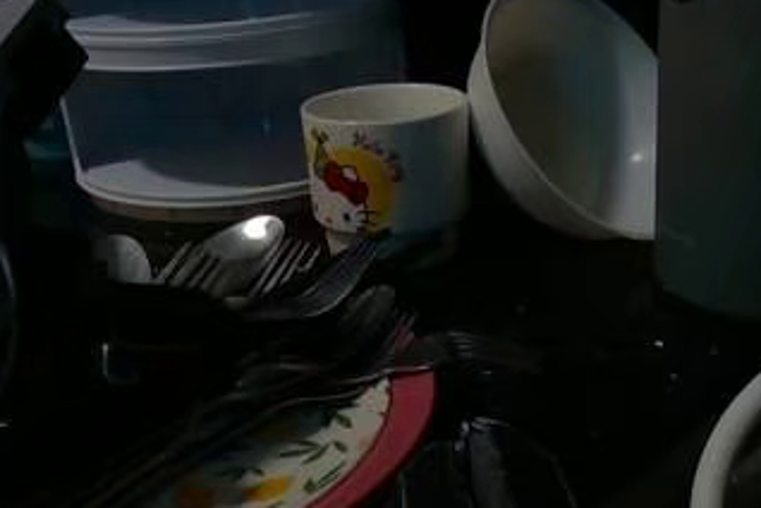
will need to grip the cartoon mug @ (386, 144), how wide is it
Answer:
77 millimetres
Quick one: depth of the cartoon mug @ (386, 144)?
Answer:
445 millimetres
